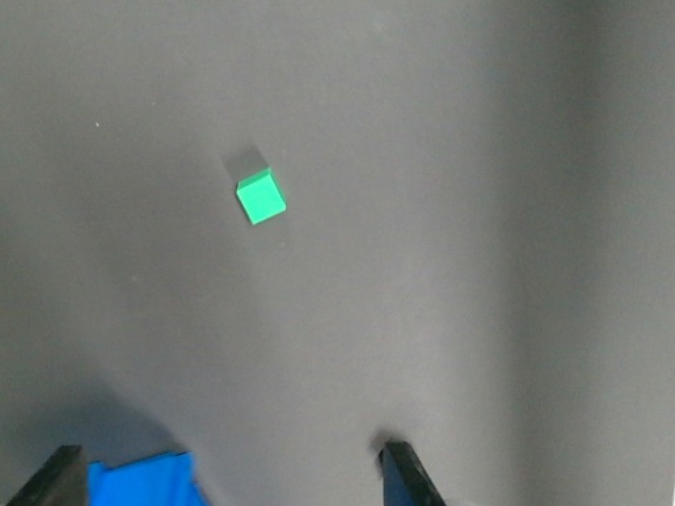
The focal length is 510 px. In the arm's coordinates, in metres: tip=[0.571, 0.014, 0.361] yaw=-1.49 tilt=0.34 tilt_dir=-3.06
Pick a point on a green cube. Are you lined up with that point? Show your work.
Green cube: at (260, 194)
Going straight down, the gripper lands at: (256, 197)
Offset right in the image ≈ 0.003 m
Offset up in the image ≈ 0.004 m
Image right, in the arm's axes = (cos(yaw), sin(yaw)) = (cos(-1.49), sin(-1.49)) = (0.081, -0.997)
Image up, in the arm's axes = (-sin(yaw), cos(yaw)) = (0.997, 0.081)
Move = offset right × image right + offset up × image up = 0.003 × (0.081, -0.997) + 0.004 × (0.997, 0.081) = (0.004, -0.003) m
Target = tip + move = (0.571, 0.014) + (0.004, -0.003) = (0.575, 0.011) m
Length of the move = √(0.004² + (-0.003)²) = 0.005 m
Lined up (within 0.02 m)? 0.005 < 0.02, so yes
